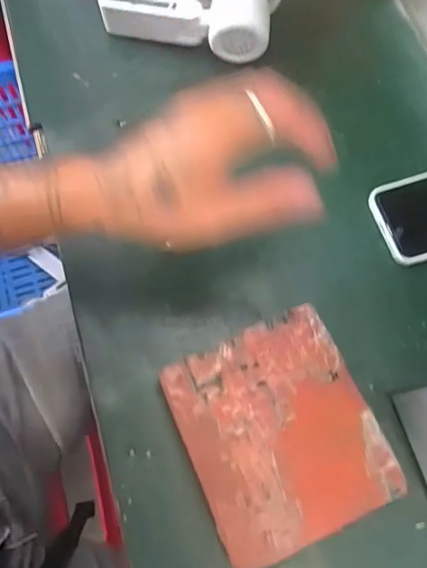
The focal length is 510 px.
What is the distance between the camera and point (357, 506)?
1.185 feet

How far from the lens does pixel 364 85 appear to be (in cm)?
49.5

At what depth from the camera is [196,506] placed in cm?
39.9

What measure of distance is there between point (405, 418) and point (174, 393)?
0.558ft

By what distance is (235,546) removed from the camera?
0.354m

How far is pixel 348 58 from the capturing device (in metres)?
0.505

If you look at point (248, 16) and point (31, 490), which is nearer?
point (248, 16)

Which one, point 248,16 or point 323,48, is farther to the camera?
point 323,48

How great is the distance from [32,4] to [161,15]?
0.833 ft

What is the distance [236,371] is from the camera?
0.380 metres

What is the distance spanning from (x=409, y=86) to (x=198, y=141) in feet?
1.007

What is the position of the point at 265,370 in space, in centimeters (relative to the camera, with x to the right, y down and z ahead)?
(3.8, 6.1, 38.2)

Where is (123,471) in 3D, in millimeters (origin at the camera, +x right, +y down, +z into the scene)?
(-68, 138, 394)

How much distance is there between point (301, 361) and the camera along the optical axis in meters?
0.386

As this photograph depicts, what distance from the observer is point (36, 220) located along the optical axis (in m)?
0.333

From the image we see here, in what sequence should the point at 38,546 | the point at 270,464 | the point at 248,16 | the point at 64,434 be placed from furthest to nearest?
the point at 64,434 > the point at 38,546 > the point at 248,16 > the point at 270,464

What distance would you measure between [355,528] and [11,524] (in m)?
0.317

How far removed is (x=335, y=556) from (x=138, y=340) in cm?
21.9

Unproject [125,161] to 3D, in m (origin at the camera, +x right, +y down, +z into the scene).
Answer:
(-0.056, -0.079, 0.317)

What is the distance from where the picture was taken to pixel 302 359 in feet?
1.269

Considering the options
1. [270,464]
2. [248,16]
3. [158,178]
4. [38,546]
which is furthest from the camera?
[38,546]

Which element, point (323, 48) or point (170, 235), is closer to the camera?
point (170, 235)

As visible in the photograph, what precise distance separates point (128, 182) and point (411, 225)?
0.270 meters
